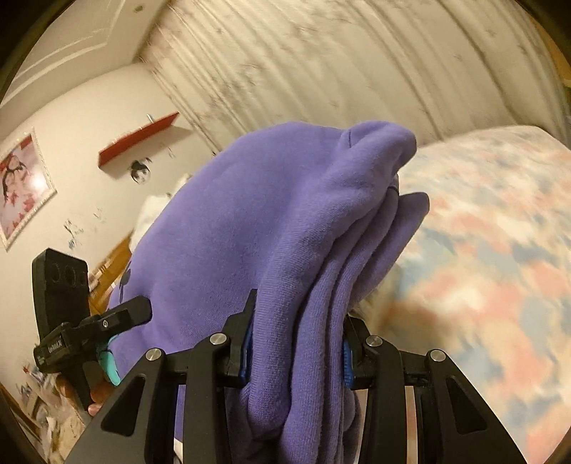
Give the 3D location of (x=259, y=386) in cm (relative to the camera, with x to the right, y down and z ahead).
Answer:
(-0.9, 5.2, 6.6)

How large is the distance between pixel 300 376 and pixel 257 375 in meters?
0.015

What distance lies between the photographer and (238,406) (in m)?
0.065

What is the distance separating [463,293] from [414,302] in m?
0.137

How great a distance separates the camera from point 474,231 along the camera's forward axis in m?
0.502

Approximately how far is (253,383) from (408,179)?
1.137 m

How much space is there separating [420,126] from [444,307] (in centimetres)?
116.9

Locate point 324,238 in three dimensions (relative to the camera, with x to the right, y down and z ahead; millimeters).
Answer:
(17, 0, 92)

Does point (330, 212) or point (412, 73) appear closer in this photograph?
point (330, 212)

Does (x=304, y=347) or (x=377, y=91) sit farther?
(x=377, y=91)

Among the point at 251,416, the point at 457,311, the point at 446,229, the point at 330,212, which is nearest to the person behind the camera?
the point at 251,416

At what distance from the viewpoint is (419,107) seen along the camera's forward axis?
0.979m

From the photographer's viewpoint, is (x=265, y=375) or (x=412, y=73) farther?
(x=412, y=73)

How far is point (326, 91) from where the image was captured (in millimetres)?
1189

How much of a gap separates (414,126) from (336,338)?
147.5 cm

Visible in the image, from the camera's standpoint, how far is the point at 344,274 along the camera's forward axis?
0.095 m

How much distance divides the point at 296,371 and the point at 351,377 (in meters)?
0.020

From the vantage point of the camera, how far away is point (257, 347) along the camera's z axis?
74 mm

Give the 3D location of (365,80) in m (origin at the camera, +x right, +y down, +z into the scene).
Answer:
(0.485, -0.957, 1.016)

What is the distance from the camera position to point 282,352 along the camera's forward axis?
7.3 centimetres

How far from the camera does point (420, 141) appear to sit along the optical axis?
1126 mm

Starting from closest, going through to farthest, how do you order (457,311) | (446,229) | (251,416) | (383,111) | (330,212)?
(251,416), (330,212), (457,311), (446,229), (383,111)

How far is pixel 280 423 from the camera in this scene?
0.210 ft
